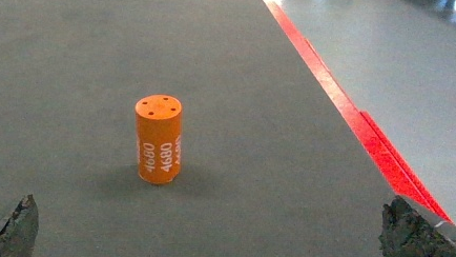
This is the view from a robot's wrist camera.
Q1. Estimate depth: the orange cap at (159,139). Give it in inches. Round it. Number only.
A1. 16

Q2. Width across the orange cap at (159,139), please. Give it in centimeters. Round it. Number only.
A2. 4

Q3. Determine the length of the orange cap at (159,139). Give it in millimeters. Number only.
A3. 89

